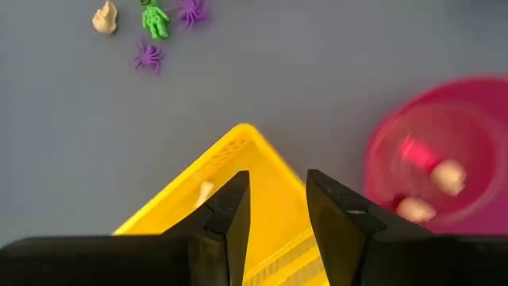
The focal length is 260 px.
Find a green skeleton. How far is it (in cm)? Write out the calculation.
Position in the image: (155, 19)
Edges: (143, 20), (168, 18)
Span in the image = sqrt((168 - 143)^2 + (20 - 18)^2) = 25 px
Real span ≈ 2.0 cm
Depth = focal length * real span / span in the image = 260 * 2.0 / 25 = 20.8 cm
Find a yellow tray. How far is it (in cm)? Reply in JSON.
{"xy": [282, 259], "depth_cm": 20.5}
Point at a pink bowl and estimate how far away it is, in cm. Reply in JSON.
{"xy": [454, 118], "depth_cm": 18.2}
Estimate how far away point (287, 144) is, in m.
0.205
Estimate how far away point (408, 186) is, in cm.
19.3
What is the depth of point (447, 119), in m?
0.183
